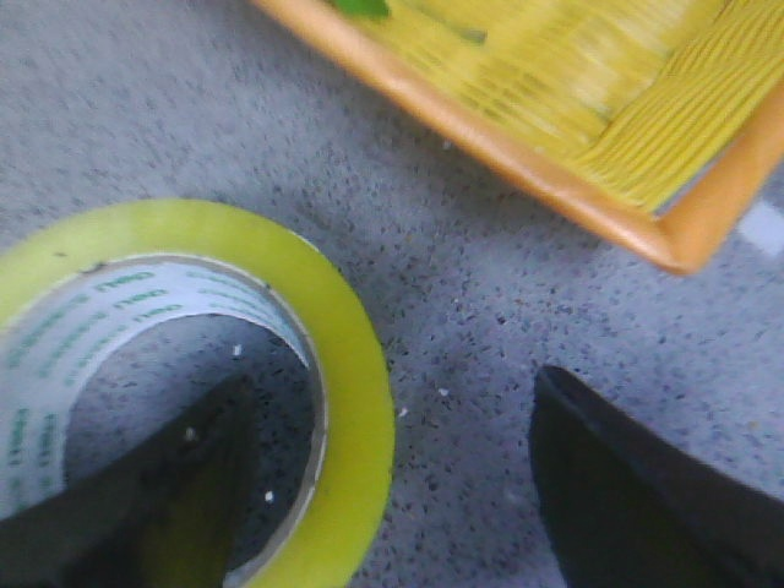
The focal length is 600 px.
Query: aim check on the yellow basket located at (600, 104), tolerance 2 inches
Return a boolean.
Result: False
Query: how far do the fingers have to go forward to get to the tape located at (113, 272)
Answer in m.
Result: 0.037
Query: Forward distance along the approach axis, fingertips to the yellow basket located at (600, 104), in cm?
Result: 11.5
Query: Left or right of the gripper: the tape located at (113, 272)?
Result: left
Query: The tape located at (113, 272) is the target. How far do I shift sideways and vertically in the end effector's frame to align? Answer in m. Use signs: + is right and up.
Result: [-0.065, 0.021]
